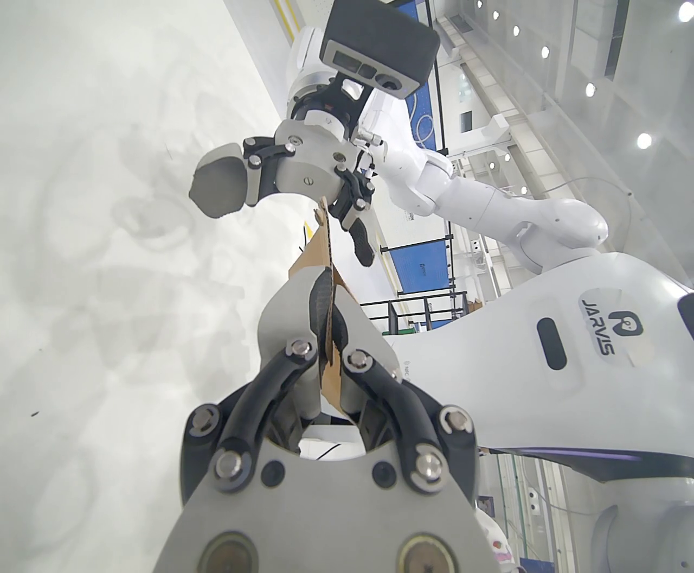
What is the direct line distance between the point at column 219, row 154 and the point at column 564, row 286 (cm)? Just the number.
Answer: 43.4
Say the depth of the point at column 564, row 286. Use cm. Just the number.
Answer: 33.7
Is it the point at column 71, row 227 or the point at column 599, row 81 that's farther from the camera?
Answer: point at column 599, row 81
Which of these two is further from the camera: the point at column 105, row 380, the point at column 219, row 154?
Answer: point at column 105, row 380
